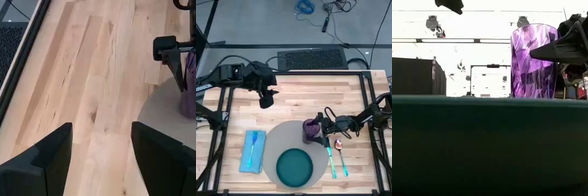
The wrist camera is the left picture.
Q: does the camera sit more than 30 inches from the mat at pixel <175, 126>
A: No.
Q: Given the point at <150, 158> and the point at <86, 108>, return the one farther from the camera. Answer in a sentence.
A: Between the point at <150, 158> and the point at <86, 108>, the one lying at greater depth is the point at <86, 108>.
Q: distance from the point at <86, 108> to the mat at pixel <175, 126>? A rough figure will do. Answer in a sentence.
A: As the crow flies, the point at <86, 108> to the mat at pixel <175, 126> is 8 inches.
